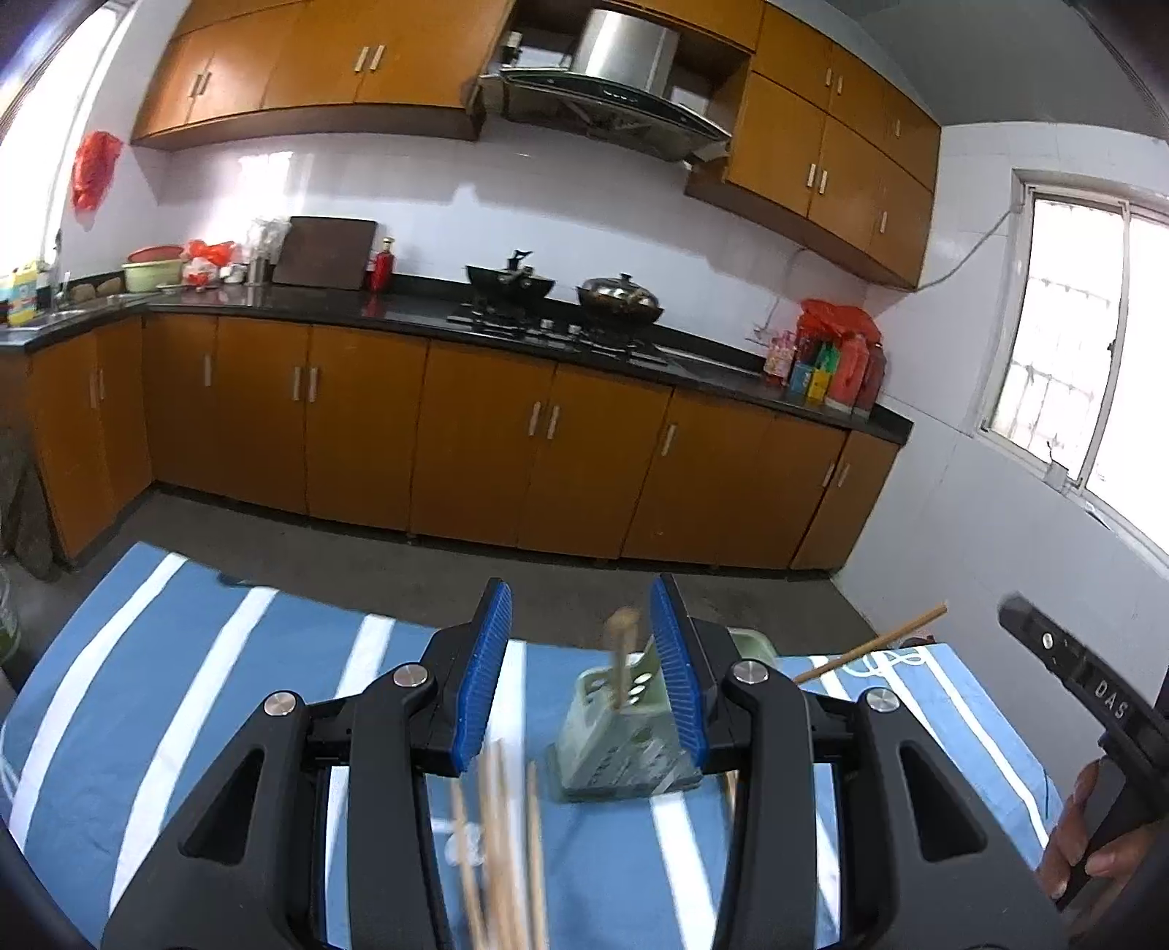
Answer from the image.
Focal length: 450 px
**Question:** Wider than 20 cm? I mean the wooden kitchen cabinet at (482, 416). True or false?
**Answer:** true

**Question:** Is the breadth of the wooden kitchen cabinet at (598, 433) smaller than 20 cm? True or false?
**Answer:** false

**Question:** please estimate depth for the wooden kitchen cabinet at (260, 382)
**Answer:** approx. 114.0 cm

